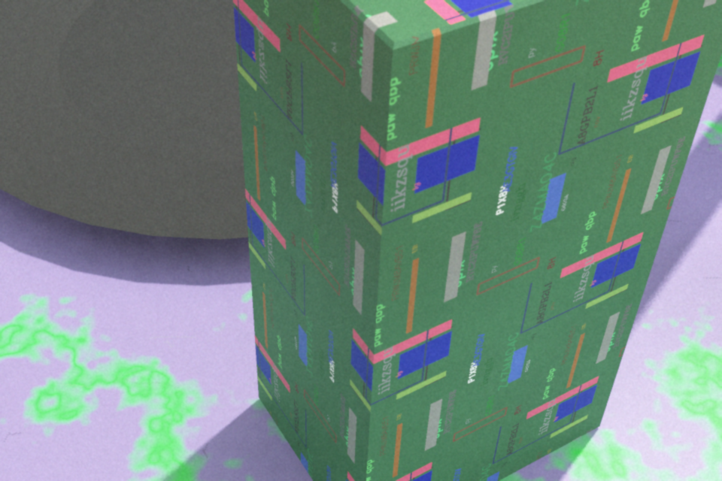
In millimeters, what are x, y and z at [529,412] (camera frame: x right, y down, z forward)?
(48, 49, 298)

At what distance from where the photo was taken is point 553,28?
19.6 centimetres

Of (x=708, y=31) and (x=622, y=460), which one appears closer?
(x=708, y=31)

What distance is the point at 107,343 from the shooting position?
1.151 ft

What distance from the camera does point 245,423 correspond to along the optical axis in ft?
1.082

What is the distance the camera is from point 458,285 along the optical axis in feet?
0.770

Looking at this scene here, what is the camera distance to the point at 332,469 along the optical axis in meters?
0.293

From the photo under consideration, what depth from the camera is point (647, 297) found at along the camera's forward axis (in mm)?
373

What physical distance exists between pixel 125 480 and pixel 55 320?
0.233 ft

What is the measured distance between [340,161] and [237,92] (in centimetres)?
24.2

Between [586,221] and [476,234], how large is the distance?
3.5 cm

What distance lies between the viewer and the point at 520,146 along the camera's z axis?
0.702 ft

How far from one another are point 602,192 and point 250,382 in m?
0.147

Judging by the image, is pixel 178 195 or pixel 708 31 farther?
pixel 178 195

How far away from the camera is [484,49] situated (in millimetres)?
189

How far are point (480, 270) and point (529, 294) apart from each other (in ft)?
0.079

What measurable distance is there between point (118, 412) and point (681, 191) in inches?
9.16

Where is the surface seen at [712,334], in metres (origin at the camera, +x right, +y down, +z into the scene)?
(0.122, 0.033, 0.362)

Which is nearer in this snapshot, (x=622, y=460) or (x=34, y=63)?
(x=622, y=460)

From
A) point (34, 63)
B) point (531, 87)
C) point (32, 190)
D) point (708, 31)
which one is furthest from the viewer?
point (34, 63)

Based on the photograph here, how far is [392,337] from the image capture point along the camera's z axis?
234mm

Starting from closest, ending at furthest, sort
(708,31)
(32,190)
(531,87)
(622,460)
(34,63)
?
(531,87), (708,31), (622,460), (32,190), (34,63)

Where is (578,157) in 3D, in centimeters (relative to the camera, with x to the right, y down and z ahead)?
(4.7, -1.8, 22.8)
